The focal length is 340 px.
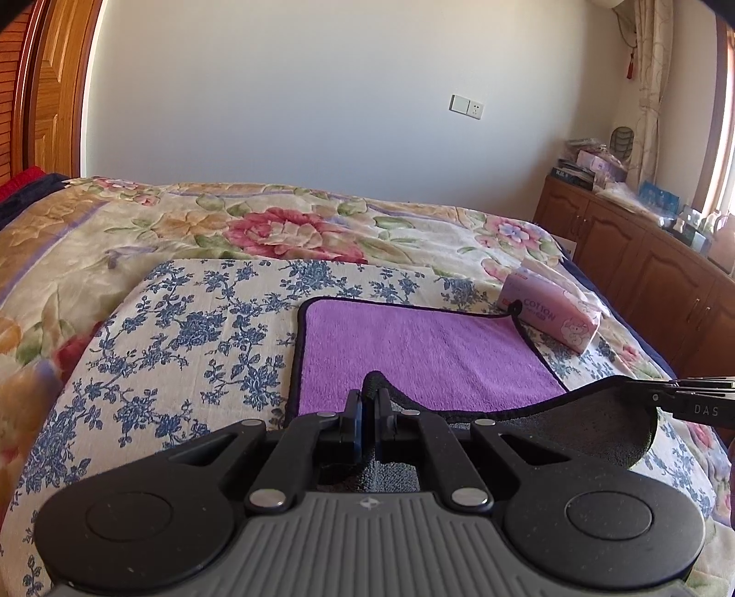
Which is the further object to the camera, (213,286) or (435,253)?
(435,253)

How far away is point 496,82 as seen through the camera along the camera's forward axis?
1.337 metres

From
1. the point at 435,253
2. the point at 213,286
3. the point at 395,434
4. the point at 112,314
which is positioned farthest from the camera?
the point at 435,253

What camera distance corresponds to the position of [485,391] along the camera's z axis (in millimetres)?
311

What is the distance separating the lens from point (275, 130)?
1.361 metres

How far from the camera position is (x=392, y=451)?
3.81 inches

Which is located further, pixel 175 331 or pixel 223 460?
pixel 175 331

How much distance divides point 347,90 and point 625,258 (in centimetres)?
143.4

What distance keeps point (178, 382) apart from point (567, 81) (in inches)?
84.55

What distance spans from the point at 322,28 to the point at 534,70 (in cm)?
109.2

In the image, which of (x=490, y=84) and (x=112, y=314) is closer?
(x=112, y=314)

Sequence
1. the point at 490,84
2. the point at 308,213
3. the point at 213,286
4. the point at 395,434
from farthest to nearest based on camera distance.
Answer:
the point at 490,84
the point at 308,213
the point at 213,286
the point at 395,434

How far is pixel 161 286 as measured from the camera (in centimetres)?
36.0

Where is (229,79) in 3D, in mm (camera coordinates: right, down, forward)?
(-641, -1083, 1171)

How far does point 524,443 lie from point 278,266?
1.404 ft

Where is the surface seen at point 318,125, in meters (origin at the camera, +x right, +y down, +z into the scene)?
(-0.243, -0.888, 1.383)

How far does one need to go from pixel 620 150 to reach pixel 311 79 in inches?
69.37

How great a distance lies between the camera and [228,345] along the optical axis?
0.304m

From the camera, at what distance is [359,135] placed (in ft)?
4.723

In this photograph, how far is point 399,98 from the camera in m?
1.358

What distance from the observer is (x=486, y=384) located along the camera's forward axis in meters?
0.319

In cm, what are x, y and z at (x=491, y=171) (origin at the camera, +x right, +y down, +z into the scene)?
(63.8, -77.8, 161.8)

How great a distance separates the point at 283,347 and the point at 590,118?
7.082 ft
